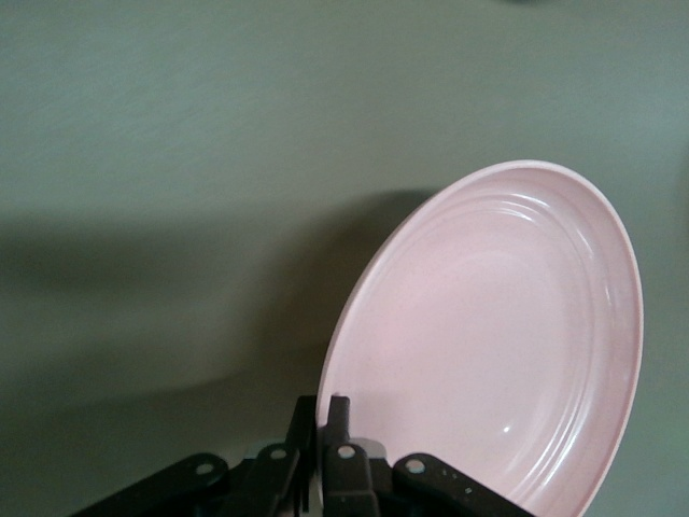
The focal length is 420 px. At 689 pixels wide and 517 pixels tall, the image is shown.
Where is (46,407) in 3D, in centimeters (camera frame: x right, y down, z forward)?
(-11.8, 5.6, 16.2)

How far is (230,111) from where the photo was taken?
0.18m

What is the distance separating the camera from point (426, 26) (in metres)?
0.22

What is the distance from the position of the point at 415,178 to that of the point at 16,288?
0.609ft

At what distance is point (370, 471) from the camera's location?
11.4cm

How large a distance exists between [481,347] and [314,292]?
8.4 centimetres

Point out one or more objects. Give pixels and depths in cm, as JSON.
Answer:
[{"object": "pink plate", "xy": [495, 335], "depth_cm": 18.4}]

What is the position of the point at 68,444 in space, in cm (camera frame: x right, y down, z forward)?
(-11.3, 7.3, 16.7)

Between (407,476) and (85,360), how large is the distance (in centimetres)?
13.5

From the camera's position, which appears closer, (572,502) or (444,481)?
(444,481)

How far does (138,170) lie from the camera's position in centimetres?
16.4

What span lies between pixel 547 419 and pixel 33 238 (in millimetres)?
234

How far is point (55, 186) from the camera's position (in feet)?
0.50

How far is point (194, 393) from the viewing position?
7.46 inches

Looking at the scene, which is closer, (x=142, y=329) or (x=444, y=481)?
(x=444, y=481)

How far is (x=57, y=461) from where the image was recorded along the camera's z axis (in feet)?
0.55

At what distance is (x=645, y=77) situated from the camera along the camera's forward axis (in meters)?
0.32

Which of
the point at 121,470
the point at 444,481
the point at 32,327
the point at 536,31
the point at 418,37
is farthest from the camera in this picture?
the point at 536,31
